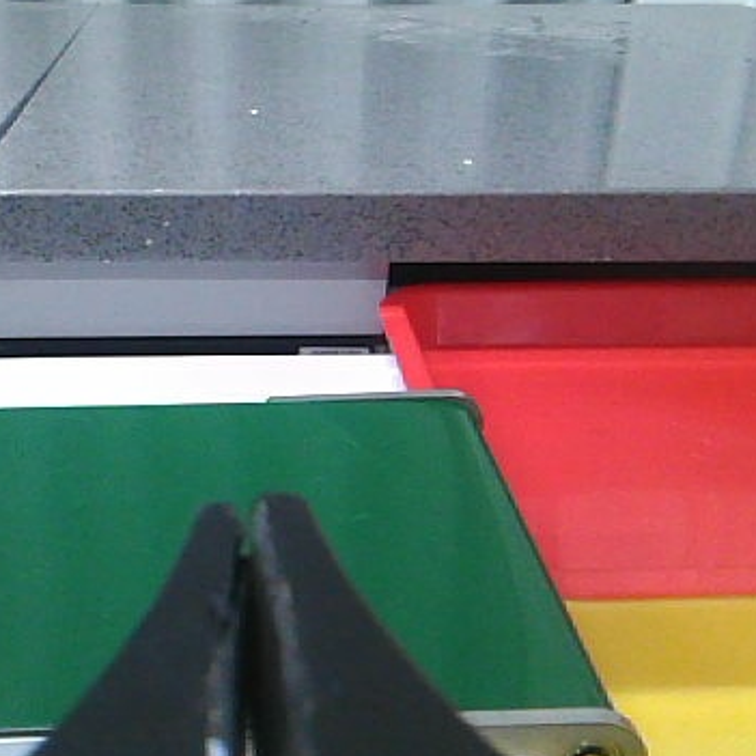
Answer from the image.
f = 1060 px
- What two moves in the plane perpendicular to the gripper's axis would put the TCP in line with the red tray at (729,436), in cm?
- right 21.7 centimetres and down 16.3 centimetres
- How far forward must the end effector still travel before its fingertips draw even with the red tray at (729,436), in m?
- ~0.342 metres
